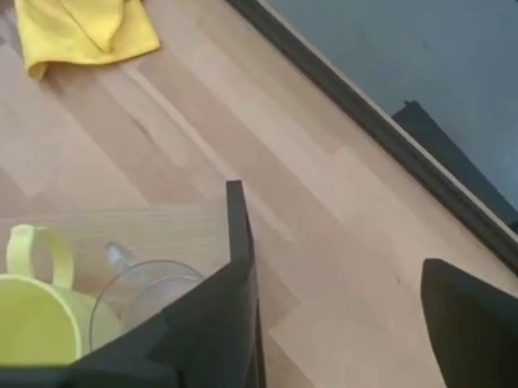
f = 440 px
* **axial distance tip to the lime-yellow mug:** 0.118 m
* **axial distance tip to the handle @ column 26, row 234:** 0.135 m
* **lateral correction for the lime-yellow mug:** left
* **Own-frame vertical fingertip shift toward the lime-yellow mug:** down
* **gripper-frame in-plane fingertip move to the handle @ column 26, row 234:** left 0.169 m, down 0.045 m
